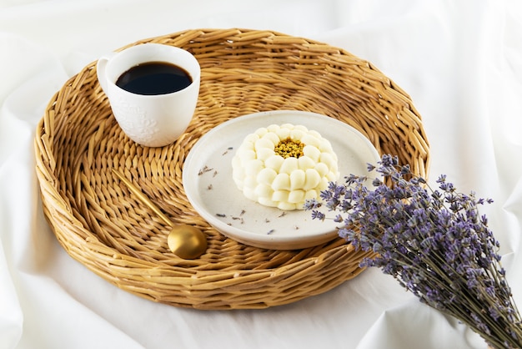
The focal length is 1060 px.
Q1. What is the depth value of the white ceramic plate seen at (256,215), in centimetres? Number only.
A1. 97.4

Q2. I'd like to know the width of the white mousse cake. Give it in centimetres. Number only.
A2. 9.7

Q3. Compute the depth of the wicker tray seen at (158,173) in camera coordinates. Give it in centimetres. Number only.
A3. 104.2

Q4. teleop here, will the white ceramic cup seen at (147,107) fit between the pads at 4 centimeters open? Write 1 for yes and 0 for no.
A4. 0

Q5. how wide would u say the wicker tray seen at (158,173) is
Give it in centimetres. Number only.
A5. 37.0

